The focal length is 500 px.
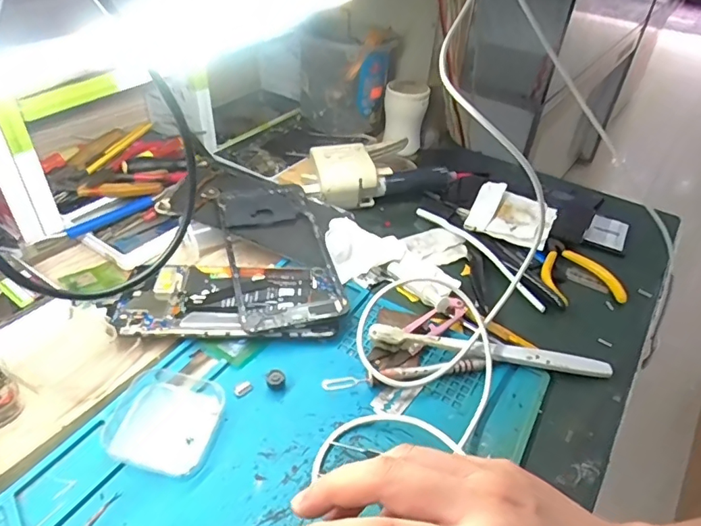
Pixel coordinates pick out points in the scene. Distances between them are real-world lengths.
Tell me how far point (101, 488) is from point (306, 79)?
500 mm

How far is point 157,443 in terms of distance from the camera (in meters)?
0.32

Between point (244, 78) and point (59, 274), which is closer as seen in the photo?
point (59, 274)

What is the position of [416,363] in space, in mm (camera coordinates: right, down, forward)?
(50, 76, 383)

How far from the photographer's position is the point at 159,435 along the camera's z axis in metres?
0.32

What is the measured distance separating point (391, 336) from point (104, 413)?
0.20 meters

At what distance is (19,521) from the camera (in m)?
0.28

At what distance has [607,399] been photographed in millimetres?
369

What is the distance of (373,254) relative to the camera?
0.47m

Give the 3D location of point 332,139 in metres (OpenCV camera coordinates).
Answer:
(-0.023, -0.157, 0.643)

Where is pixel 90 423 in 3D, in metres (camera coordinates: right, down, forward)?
(-0.169, 0.105, 0.328)

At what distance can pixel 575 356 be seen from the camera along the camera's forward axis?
1.262 feet

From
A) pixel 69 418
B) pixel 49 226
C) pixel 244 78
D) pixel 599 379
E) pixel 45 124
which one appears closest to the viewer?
pixel 69 418

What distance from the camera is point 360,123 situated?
0.65m

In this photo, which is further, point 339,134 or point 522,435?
point 339,134

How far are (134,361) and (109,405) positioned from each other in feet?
0.14

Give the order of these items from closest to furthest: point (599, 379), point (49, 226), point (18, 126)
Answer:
1. point (599, 379)
2. point (18, 126)
3. point (49, 226)

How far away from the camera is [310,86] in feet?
2.07

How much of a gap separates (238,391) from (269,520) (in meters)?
0.09

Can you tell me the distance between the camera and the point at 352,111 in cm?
63.6

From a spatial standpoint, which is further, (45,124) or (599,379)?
(45,124)

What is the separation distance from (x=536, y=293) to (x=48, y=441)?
1.269ft

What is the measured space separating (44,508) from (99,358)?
0.348 feet
